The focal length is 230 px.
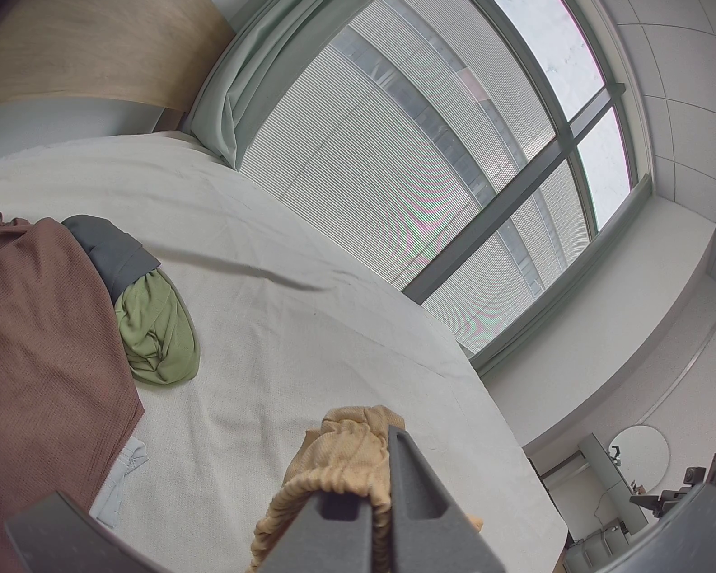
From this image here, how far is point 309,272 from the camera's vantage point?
0.686 metres

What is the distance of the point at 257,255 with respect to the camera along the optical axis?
1.769ft

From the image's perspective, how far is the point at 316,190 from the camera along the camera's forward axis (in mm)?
1127

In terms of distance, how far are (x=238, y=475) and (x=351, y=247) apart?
1222 mm

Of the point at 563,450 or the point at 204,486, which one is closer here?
the point at 204,486

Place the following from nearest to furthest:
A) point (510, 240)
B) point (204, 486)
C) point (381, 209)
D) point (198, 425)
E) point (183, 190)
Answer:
point (204, 486) < point (198, 425) < point (183, 190) < point (381, 209) < point (510, 240)

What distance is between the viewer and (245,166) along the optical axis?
0.991 meters

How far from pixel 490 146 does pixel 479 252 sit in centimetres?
67.7

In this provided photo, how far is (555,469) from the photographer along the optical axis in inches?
50.99

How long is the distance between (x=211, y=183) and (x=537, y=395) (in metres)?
2.375

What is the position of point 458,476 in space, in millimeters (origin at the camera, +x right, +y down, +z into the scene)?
(217, 415, 384)

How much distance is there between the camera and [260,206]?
0.810 m

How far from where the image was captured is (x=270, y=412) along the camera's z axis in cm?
27.1

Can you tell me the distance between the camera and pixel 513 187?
1.285m

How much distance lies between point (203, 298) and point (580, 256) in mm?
2468

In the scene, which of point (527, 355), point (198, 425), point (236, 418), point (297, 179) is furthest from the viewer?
point (527, 355)

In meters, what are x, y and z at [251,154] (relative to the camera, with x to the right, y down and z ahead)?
(-0.494, -0.616, 0.970)

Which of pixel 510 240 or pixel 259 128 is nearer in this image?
pixel 259 128

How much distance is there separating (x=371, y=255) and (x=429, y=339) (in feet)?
1.978

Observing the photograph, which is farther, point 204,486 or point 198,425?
point 198,425

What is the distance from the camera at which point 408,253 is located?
143.5 centimetres

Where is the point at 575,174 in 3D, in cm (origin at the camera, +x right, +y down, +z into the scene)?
(159.8, -88.7, 123.4)

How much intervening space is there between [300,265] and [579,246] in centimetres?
232.0
